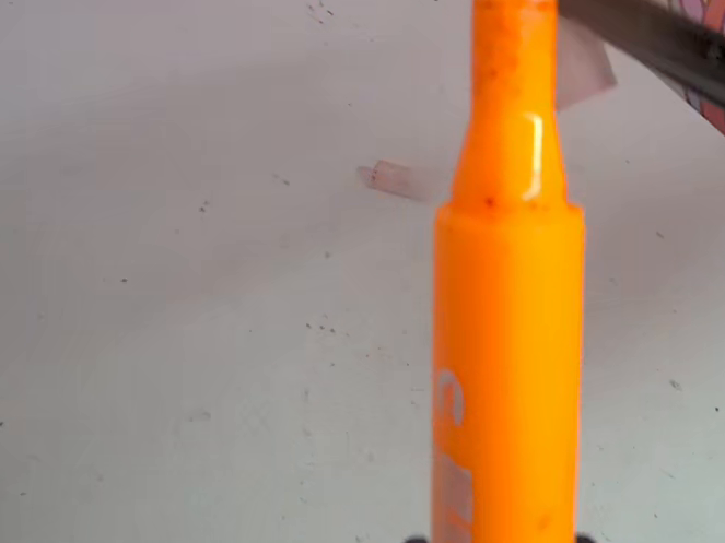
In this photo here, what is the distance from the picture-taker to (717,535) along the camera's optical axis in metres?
0.345

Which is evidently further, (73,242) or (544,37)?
(73,242)

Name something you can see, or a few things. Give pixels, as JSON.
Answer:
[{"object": "neon orange pen", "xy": [506, 321]}]

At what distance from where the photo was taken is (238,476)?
29.6 cm

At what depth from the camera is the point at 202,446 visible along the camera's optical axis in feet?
0.986

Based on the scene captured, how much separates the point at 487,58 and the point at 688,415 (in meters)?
0.378

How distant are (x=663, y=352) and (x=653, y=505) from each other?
0.320ft

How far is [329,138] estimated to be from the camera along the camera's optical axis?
1.434 ft

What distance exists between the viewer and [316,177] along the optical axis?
41.1 centimetres

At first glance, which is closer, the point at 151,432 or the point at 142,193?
the point at 151,432

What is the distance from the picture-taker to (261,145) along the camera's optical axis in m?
0.414

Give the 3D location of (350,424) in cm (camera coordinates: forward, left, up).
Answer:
(32.4, 0.2, -5.8)

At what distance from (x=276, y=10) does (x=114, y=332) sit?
0.264 m

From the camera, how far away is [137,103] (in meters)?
0.403

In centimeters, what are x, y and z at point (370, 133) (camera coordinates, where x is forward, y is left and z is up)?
(45.2, -0.8, 8.1)

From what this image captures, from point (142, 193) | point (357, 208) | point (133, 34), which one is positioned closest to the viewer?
point (142, 193)

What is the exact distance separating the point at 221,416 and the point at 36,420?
2.45 inches

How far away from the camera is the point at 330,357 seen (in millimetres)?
342
